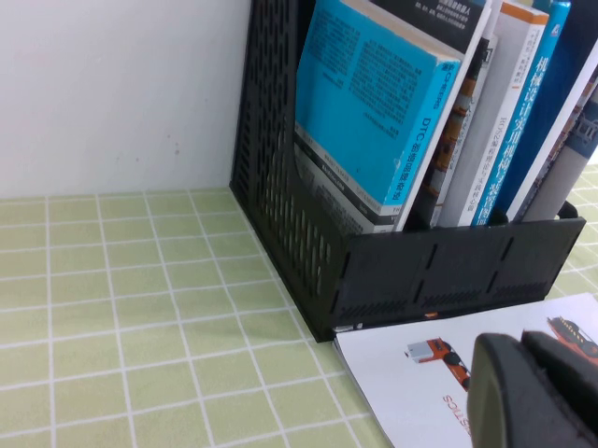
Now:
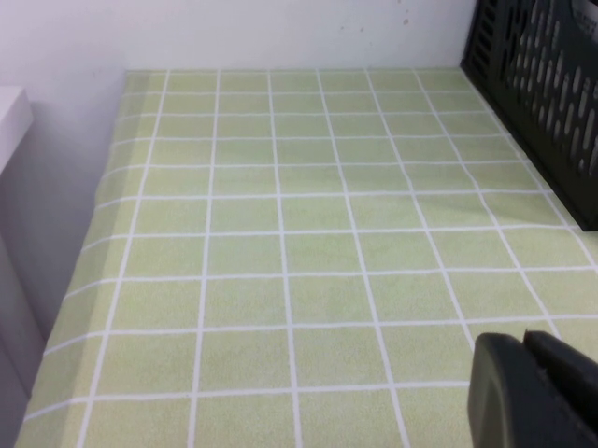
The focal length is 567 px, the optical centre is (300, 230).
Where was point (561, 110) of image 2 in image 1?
[296, 241]
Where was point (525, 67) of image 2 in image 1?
[272, 200]
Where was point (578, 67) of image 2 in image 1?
[303, 210]
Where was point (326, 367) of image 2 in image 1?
out of view
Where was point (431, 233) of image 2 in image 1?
[193, 362]
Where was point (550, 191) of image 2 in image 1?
[294, 307]
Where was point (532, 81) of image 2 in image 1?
[276, 213]
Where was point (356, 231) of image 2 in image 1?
[124, 370]
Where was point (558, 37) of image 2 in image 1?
[289, 184]
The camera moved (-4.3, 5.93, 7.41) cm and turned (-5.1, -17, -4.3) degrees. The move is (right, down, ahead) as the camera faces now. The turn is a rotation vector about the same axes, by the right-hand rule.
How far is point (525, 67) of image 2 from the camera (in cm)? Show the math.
In image 1: (272, 200)
Lens distortion: small
Corrected for the turn = (272, 200) rotated by (5.1, 17, 4.3) degrees = (448, 151)
Shift in y = 151 - 67 = 84 px
Pixels from centre = 151 - 230 = -79 px
Depth = (focal length * move down - pixels from centre * move ahead) / shift = (567 * 5.93 - (-79) * 7.41) / 84 = (3362.31 - (-585.39)) / 84 = 3947.7 / 84 = 47.0 cm
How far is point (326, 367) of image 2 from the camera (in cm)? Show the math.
In image 1: out of view, so can't triangulate
Depth by eye ≈ 29.4 cm
